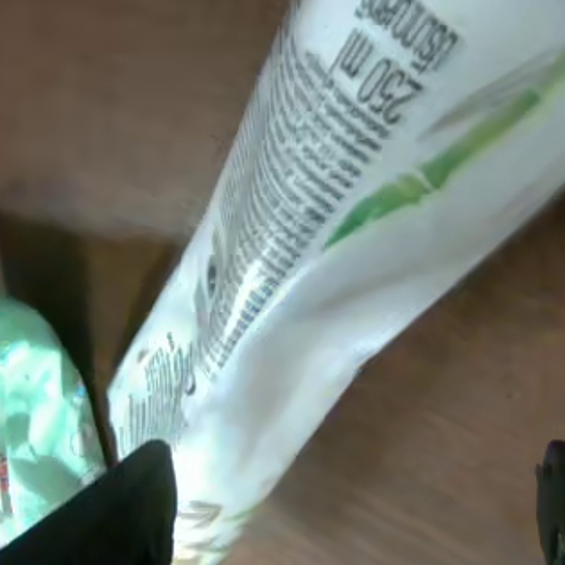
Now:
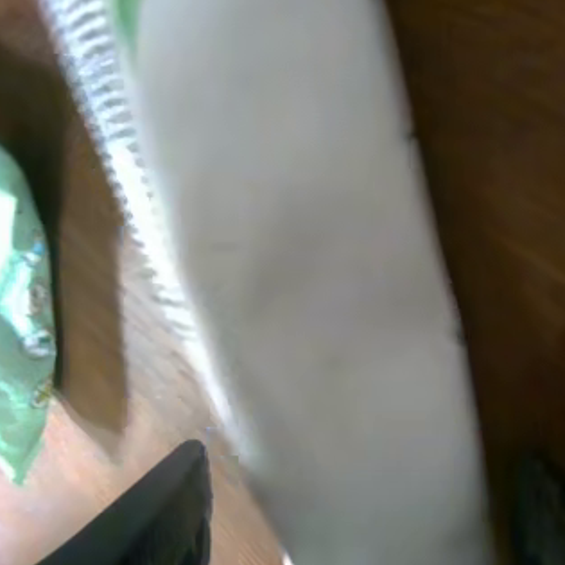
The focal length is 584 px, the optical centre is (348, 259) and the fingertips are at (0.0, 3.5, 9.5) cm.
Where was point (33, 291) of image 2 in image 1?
[82, 432]
